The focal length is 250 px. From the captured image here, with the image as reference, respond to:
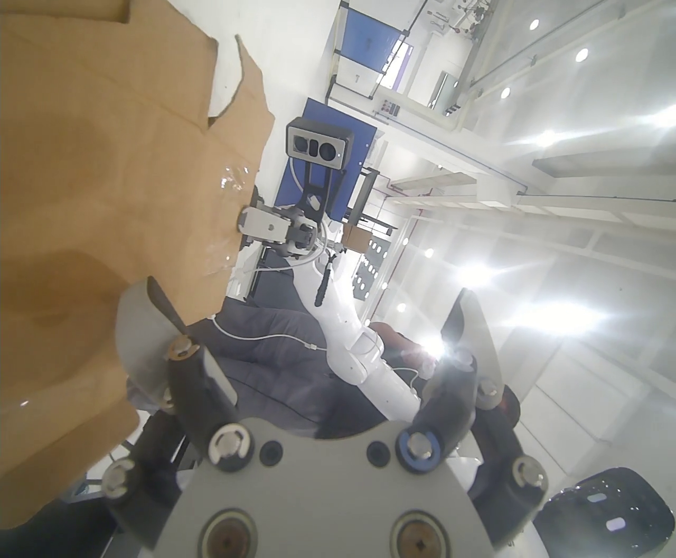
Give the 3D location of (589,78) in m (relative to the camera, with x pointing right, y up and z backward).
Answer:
(4.038, 3.100, -3.399)

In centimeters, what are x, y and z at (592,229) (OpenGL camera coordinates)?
(495.7, 93.3, -441.3)

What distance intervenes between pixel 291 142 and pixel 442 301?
278.86 inches

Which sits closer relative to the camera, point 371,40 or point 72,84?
point 72,84

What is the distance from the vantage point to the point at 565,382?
4166mm

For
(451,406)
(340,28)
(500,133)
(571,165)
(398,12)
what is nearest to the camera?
(451,406)

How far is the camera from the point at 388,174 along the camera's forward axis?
7.39 m

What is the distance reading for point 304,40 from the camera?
14.13 inches

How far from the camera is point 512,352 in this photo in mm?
5021

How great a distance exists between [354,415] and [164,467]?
78.9 centimetres

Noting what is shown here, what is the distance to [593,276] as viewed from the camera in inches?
166.17

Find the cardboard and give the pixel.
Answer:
(105, 158)

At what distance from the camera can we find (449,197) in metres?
6.50

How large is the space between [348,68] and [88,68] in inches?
233.09

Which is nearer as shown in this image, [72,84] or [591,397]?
[72,84]

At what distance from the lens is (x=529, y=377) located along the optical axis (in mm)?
4644

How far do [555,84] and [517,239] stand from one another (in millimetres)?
2982

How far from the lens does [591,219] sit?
4448 mm
